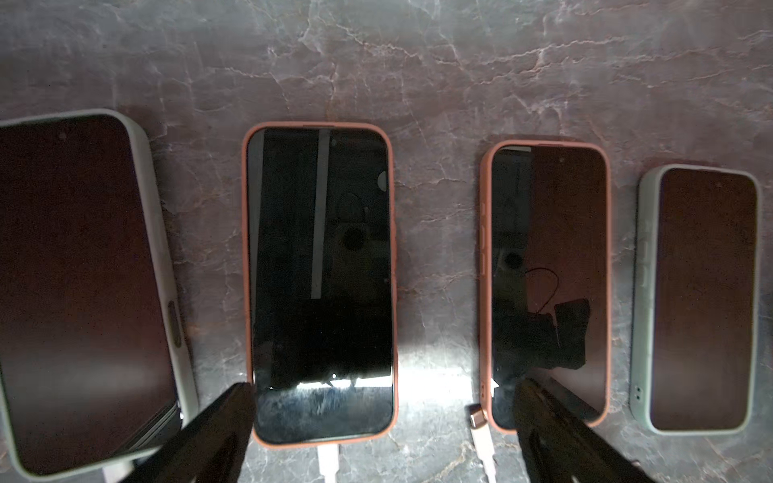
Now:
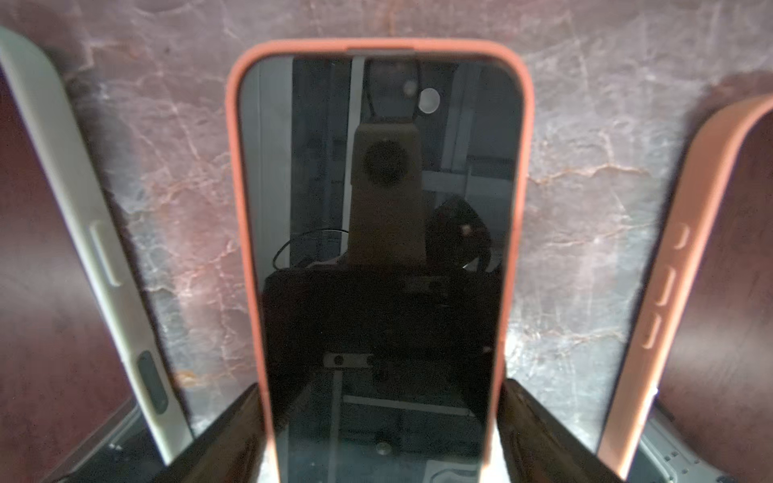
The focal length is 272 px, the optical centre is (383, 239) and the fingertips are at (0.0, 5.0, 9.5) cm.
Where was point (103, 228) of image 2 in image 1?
[159, 220]
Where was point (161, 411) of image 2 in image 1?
[178, 345]
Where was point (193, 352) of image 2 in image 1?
[202, 307]
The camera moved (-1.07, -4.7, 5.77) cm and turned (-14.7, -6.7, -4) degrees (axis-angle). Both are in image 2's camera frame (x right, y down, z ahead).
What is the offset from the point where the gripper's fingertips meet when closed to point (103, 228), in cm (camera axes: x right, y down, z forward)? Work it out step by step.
Same point in image 1: (159, 220)
Lens distortion: small
With the camera's turn undone = (159, 220) rotated by (14.7, 6.7, 4) degrees = (201, 137)
Parallax in x = 201 - 103 = 98 px
Pixels from centre = 201 - 383 = -182 px
Depth = (focal length * move right - pixels from centre * move ahead) / parallax = (272 * (-1.07) - (-182) * 5.77) / 98 = (-291.04 - (-1050.14)) / 98 = 759.1 / 98 = 7.7 cm
Right of the camera = (x - centre x) * depth / focal length = (103 - 383) * 7.7 / 272 = -7.9 cm
Down from the camera = (y - centre y) * depth / focal length = (228 - 239) * 7.7 / 272 = -0.3 cm
From the fingertips = (right, down, depth) - fingertips = (-7.9, -0.3, 7.7) - (0.0, 5.0, 9.5) = (-7.9, -5.3, -1.8) cm
Between the fingers? no
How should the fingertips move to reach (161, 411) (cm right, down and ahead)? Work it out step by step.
Same point in image 1: (178, 345)
Lens distortion: small
With the camera's turn undone = (178, 345) rotated by (14.7, 6.7, 4) degrees = (230, 254)
Parallax in y = 254 - 411 = -157 px
Pixels from centre = 254 - 239 = 15 px
Depth = (focal length * move down - pixels from centre * move ahead) / parallax = (272 * (-4.7) - 15 * 5.77) / (-157) = (-1278.4 - 86.55) / (-157) = -1364.95 / (-157) = 8.7 cm
Right of the camera ~ -7.2 cm
Down from the camera ~ 5.2 cm
From the fingertips = (right, down, depth) - fingertips = (-7.2, 5.2, 8.7) - (0.0, 5.0, 9.5) = (-7.2, 0.2, -0.8) cm
Between the fingers? no
